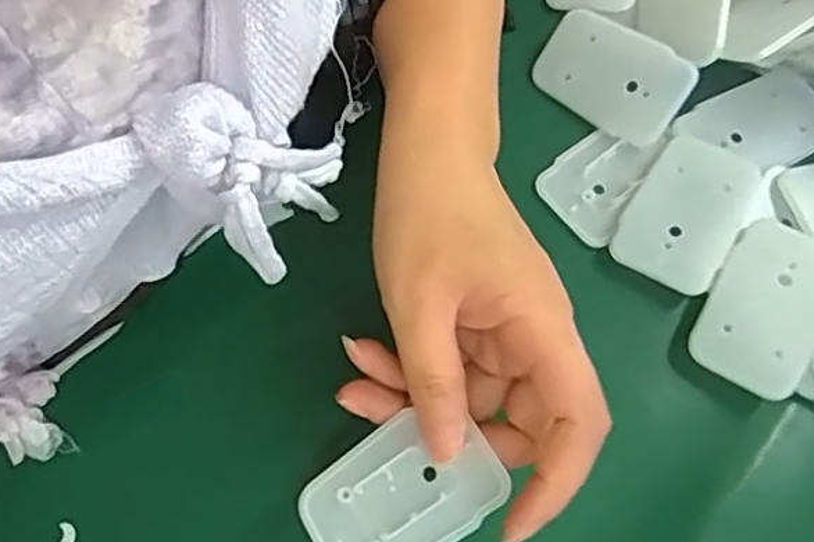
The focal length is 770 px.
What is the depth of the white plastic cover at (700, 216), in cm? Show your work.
Edges: (732, 152), (646, 278)
Real size ≈ 6.6 cm
Size in pixels = √((732 − 646)² + (278 − 152)²) = 153 px
Distance from the camera = focal length × real size ÷ size in pixels = 770 × 6.6 ÷ 153 = 33.2 cm
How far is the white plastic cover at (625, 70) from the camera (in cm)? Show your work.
Edges: (550, 36), (675, 116)
Real size ≈ 6.9 cm
Size in pixels = √((675 − 550)² + (116 − 36)²) = 148 px
Distance from the camera = focal length × real size ÷ size in pixels = 770 × 6.9 ÷ 148 = 35.9 cm
